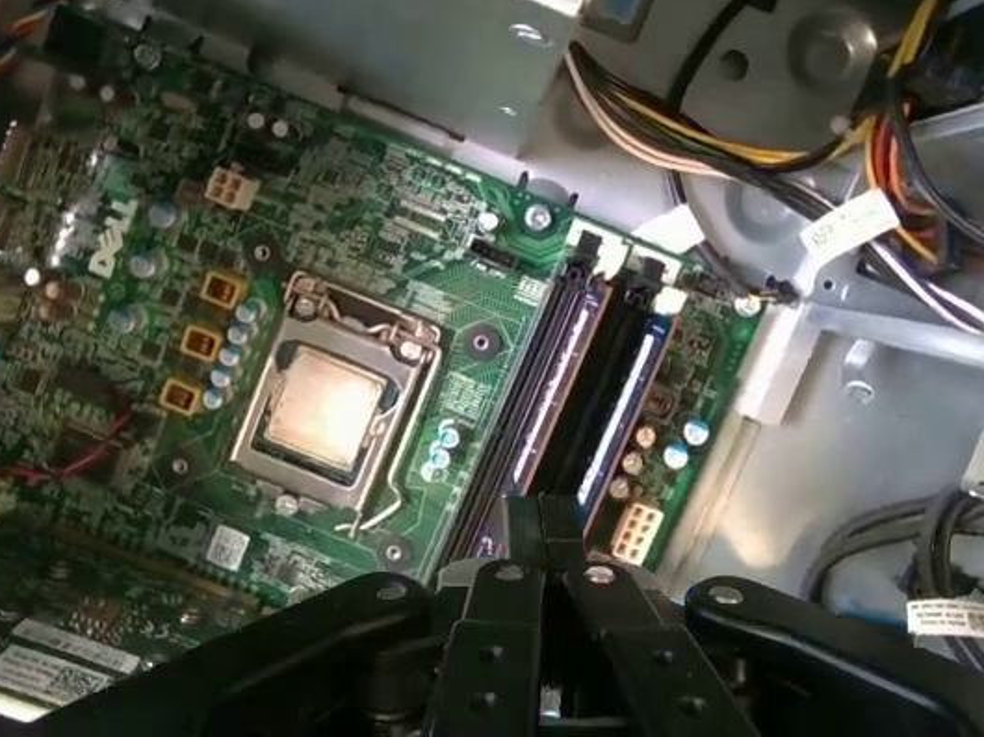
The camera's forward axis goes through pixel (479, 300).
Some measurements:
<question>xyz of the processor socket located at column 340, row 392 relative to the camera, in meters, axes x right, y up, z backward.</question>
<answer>(-0.044, -0.029, -0.232)</answer>
